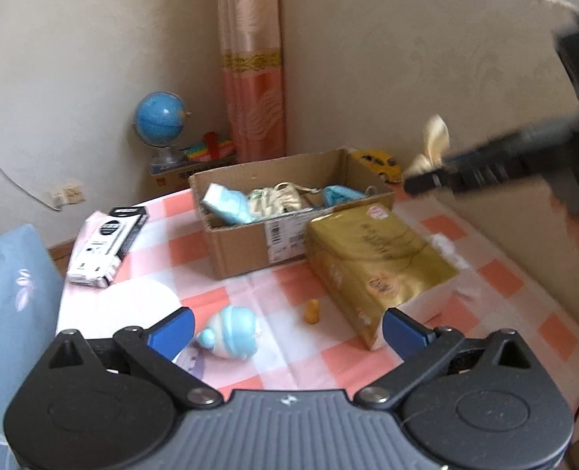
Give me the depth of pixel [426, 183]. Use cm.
17.5 cm, roughly.
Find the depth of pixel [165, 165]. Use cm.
It's about 102.6 cm away.
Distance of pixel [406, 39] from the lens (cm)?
It's about 38.4 cm away.
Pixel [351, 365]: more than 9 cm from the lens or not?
Yes
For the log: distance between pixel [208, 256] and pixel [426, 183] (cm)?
That's roughly 26.4 cm.
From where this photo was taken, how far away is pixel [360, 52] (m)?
Its depth is about 0.500 m.
